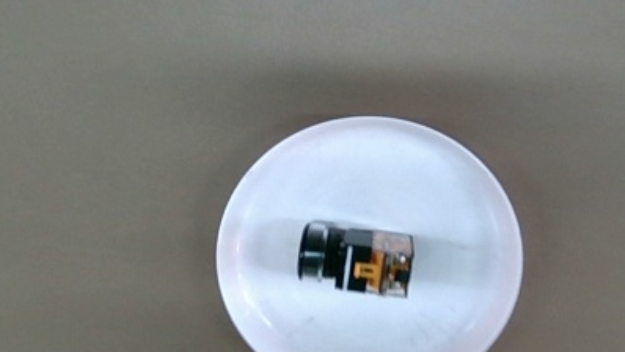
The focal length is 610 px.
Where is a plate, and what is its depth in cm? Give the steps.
Position in the image: (366, 173)
Endpoints: (217, 257), (522, 257)
Apparent span = 522 - 217 = 305 px
True span: about 18.5 cm
Distance from the camera = focal length * true span / apparent span = 610 * 18.5 / 305 = 37.0 cm
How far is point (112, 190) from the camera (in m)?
0.370
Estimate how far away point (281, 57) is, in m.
0.346
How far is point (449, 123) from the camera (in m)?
0.359
